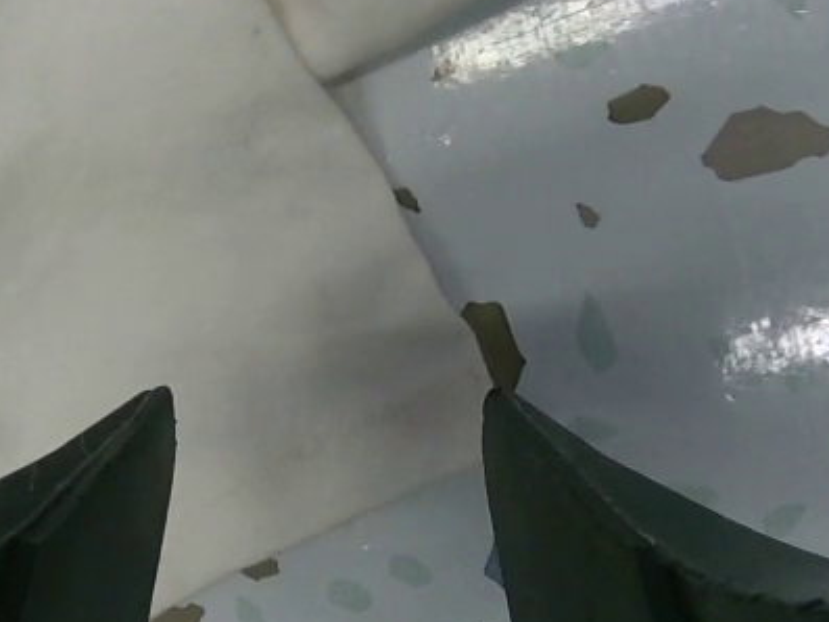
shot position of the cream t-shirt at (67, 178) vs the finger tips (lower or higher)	higher
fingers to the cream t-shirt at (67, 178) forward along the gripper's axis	2.4 in
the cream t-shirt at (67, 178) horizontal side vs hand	left
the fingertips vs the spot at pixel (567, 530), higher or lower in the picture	higher
